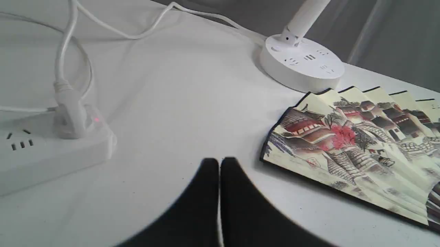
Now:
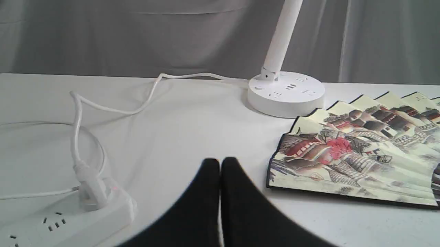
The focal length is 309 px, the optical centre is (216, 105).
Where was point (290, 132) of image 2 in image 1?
[296, 107]
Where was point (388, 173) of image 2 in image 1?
[386, 178]
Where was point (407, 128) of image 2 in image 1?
[415, 135]
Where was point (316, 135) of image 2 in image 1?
[322, 117]
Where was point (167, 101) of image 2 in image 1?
[172, 35]
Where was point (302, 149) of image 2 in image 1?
[305, 129]
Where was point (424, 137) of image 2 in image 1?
[430, 149]
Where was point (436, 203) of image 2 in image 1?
[427, 222]
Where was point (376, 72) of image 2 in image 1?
[386, 63]
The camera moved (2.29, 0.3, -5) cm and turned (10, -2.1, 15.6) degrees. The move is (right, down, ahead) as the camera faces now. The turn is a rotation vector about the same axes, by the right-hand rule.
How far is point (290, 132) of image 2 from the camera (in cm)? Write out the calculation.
Same point in image 1: (296, 107)
Lens distortion: small
Without the rotation = (296, 107) rotated by (-10, 2.1, -15.6) degrees = (314, 137)
Parallax in x = 314 - 290 = 24 px
Pixels from centre = 314 - 216 = 98 px
Depth = (focal length * move right - pixels from centre * move ahead) / parallax = (309 * 2.29 - 98 * (-5)) / 24 = (707.61 - (-490)) / 24 = 1197.61 / 24 = 49.9 cm
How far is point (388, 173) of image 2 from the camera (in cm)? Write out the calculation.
Same point in image 1: (386, 178)
Lens distortion: small
Without the rotation = (386, 178) rotated by (-10, 2.1, -15.6) degrees = (431, 185)
Parallax in x = 431 - 388 = 43 px
Pixels from centre = 431 - 216 = 215 px
Depth = (focal length * move right - pixels from centre * move ahead) / parallax = (309 * 2.29 - 215 * (-5)) / 43 = (707.61 - (-1075)) / 43 = 1782.61 / 43 = 41.5 cm
